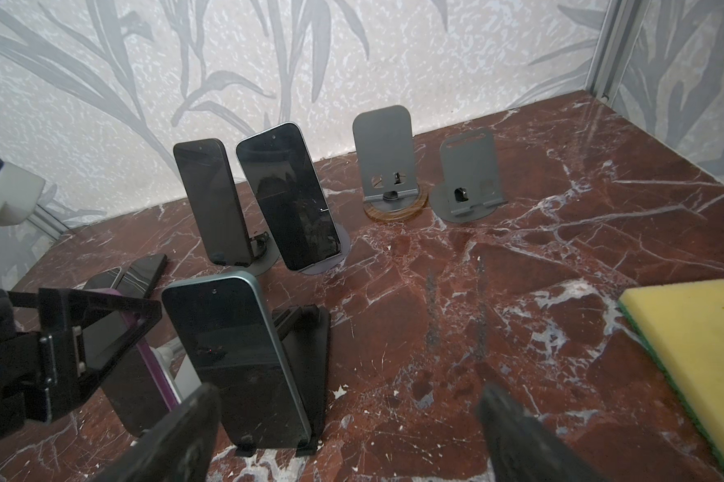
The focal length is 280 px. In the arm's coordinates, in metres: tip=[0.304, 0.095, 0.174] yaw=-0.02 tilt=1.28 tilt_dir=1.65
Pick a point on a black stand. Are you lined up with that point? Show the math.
Black stand: at (308, 352)
Where the gripper would land if lowered vertically: (409, 474)
Error right in the picture ≈ -0.085 m
Error up in the picture ≈ 0.095 m
Picture right, in the arm's axes = (cos(yaw), sin(yaw)) = (cos(-0.02), sin(-0.02)) = (1.000, -0.020)
Picture up, in the arm's axes = (-sin(yaw), cos(yaw)) = (0.020, 1.000)
Move = error right × picture right + error up × picture up = -0.085 × (1.000, -0.020) + 0.095 × (0.020, 1.000) = (-0.083, 0.097) m
New position = tip + move = (0.304, 0.095) + (-0.083, 0.097) = (0.221, 0.192) m
Distance to move = √((-0.083)² + 0.097²) = 0.128 m
Lined up (within 0.02 m)? 0.128 ≥ 0.02, so no
